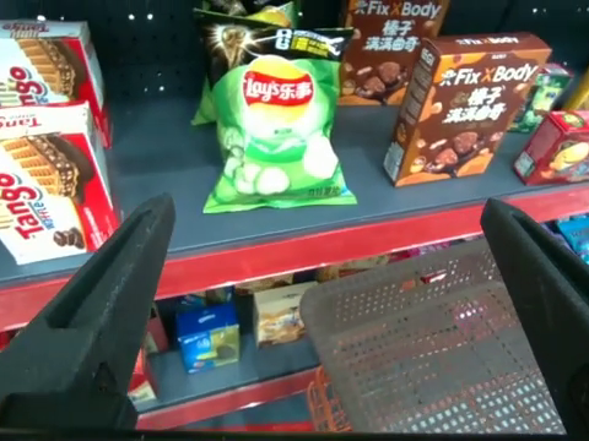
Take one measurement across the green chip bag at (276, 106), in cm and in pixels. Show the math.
Real size ~ 19.5 cm
Endpoints: (273, 26), (281, 207)
Size in the image = sqrt((281 - 273)**2 + (207 - 26)**2) = 181 px
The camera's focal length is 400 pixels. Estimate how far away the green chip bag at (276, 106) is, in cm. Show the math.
Distance from the camera = focal length * real size / size in the image = 400 * 19.5 / 181 = 43.1 cm
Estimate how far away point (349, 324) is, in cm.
52.0
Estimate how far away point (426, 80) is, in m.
0.406
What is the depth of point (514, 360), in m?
0.526
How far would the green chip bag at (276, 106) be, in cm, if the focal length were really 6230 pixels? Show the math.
Distance from the camera = focal length * real size / size in the image = 6230 * 19.5 / 181 = 671.2 cm
